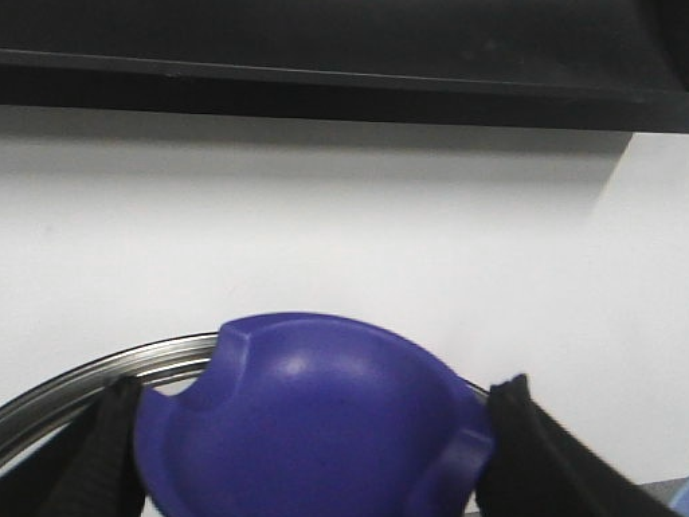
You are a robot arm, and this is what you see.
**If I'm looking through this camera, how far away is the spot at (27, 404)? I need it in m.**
That's 0.162 meters.

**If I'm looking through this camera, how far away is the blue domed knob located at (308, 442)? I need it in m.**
That's 0.120 meters.

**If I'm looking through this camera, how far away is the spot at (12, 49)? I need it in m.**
That's 0.265 meters.

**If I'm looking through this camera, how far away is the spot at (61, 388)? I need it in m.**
That's 0.167 meters.

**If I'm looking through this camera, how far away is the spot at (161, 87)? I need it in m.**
That's 0.286 meters.

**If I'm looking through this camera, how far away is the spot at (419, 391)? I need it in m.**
That's 0.125 meters.

